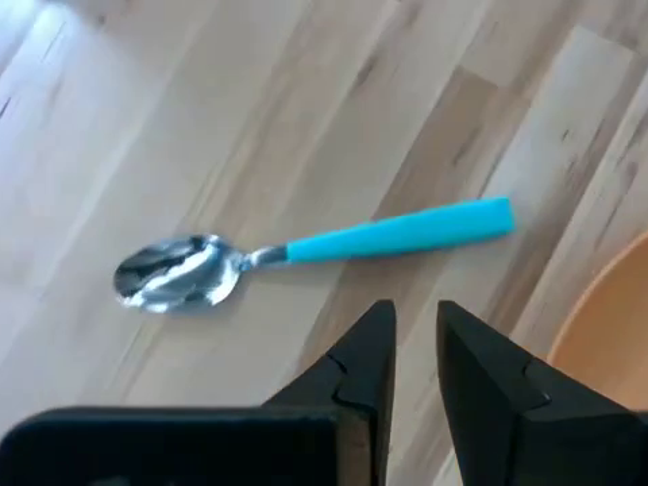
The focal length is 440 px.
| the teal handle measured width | 16 mm |
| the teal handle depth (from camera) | 212 mm |
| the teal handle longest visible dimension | 111 mm |
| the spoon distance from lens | 221 mm |
